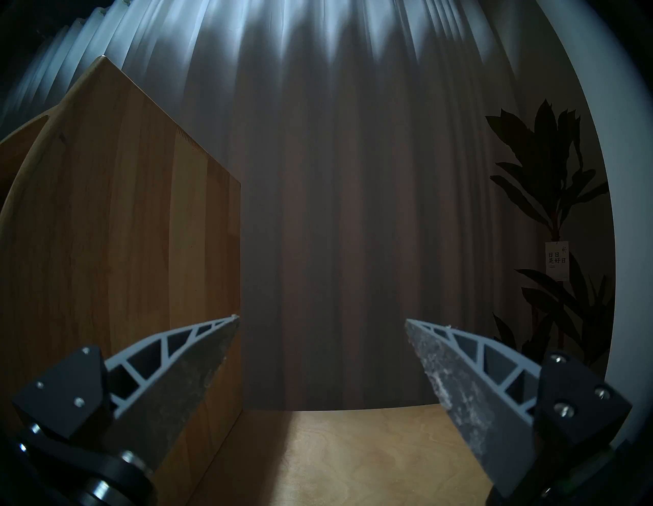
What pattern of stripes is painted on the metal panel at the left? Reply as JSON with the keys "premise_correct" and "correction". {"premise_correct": false, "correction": "The panel at the left is wooden, not metal, and its bands are wood grain tones rather than painted stripes."}
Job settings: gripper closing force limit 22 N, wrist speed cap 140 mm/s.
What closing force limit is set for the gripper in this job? The gripper's closing force limit is set to 22 N.
Please report how much more distance separates the camera from the curtain seen at (353,176) than from pixel (232,194). Measure in m. 0.594 metres
Which would the camera see as farther away: pixel (340,11) or pixel (154,401)? pixel (340,11)
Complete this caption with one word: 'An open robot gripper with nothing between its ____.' Fingers
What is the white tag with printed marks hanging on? The white tag is on the dark leafy plant at the right.
